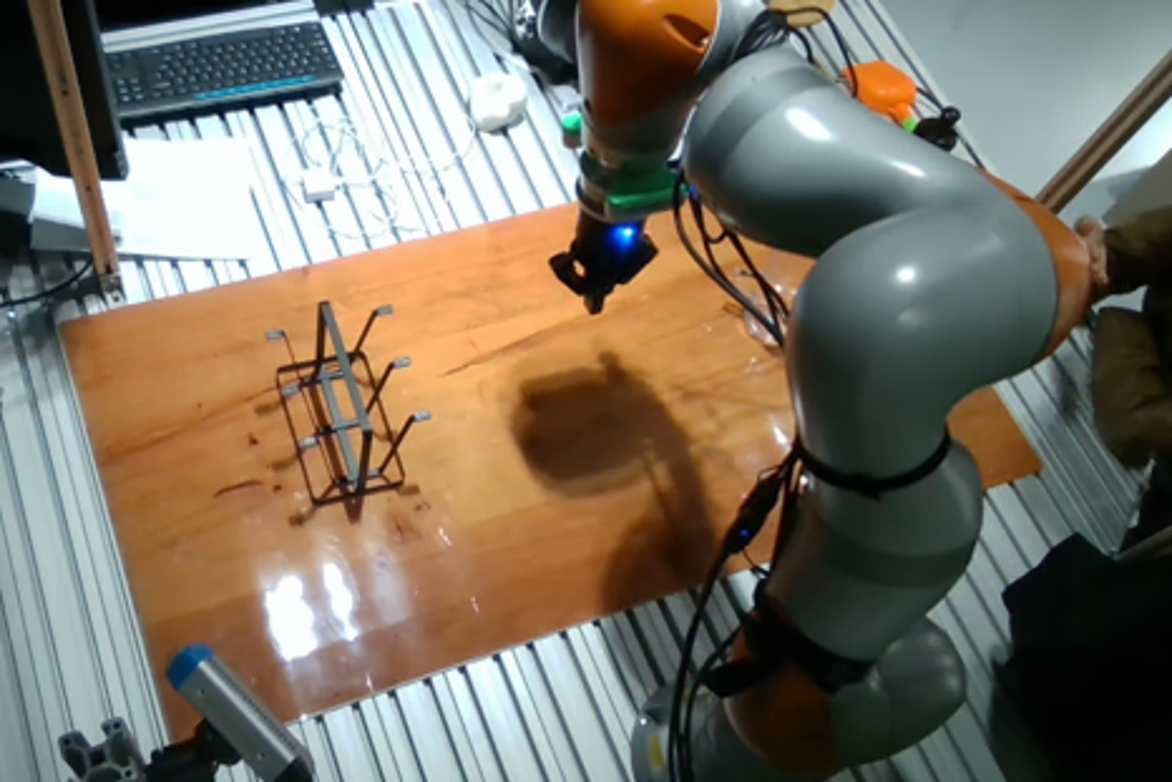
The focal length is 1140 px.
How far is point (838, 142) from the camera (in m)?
0.856
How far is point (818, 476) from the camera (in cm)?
88.3
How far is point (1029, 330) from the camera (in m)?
0.762
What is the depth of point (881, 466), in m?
0.813
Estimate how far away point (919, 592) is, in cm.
88.3
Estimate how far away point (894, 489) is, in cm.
82.7
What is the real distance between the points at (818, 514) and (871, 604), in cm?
8.1
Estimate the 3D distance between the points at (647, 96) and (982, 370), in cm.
41.6
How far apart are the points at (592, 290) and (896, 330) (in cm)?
58.1
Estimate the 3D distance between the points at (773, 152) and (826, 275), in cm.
13.8
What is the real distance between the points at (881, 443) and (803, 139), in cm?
24.1
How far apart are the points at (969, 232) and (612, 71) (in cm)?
37.8
